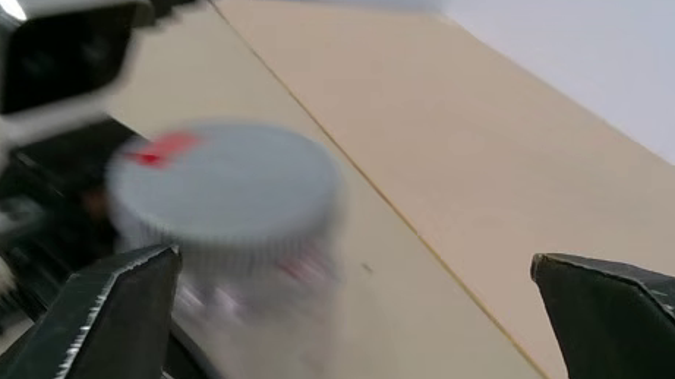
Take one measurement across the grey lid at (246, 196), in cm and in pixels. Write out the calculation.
Physical span ≈ 4.9 cm
Opposite edges: (109, 196), (337, 196)
Span in the image = 337 - 109 = 228 px
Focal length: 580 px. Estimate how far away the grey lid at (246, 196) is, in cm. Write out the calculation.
Depth = focal length * physical span / span in the image = 580 * 4.9 / 228 = 12.5 cm
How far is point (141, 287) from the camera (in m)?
0.081
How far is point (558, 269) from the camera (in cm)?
9.3
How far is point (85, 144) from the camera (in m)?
0.173
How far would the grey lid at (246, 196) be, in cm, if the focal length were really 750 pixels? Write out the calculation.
Depth = focal length * physical span / span in the image = 750 * 4.9 / 228 = 16.1 cm
